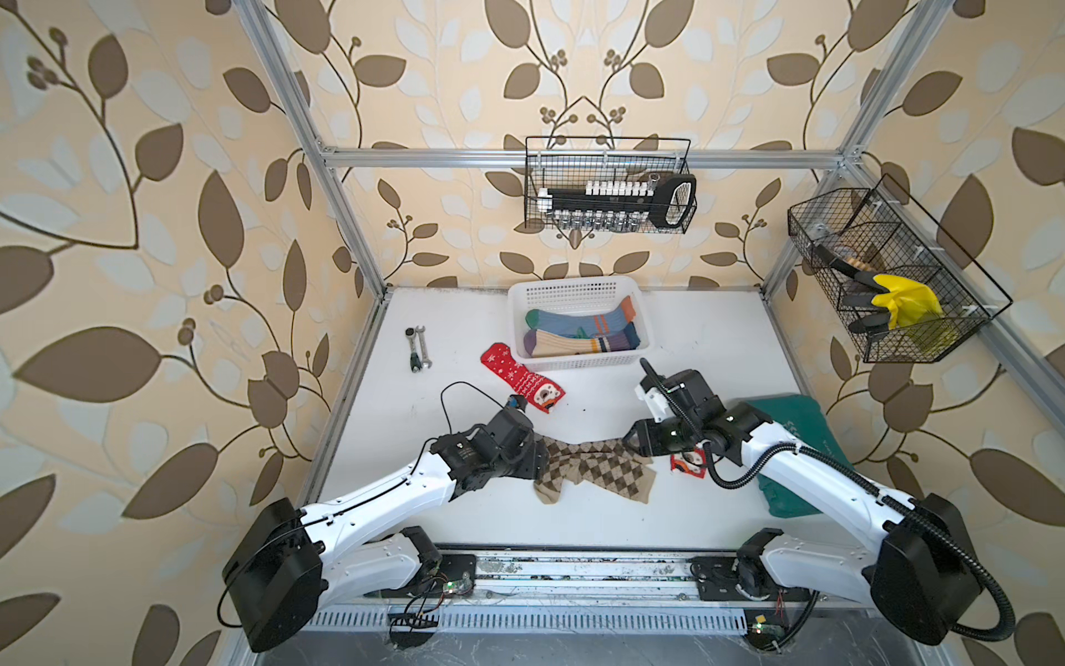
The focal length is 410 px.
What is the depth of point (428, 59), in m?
0.804
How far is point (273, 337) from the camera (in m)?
0.808
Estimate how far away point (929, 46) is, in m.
0.754
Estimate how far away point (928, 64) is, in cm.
76.8
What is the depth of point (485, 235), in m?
1.112
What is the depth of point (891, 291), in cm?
66.7
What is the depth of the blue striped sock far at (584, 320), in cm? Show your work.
Real size ≈ 28.1 cm
Edge pixels: (532, 327), (636, 312)
Apparent size = √((636 - 532)² + (327 - 312)²) = 105 px
Distance from the camera = focal length · real size / apparent size = 410 · 28.1 / 105 = 109.7 cm
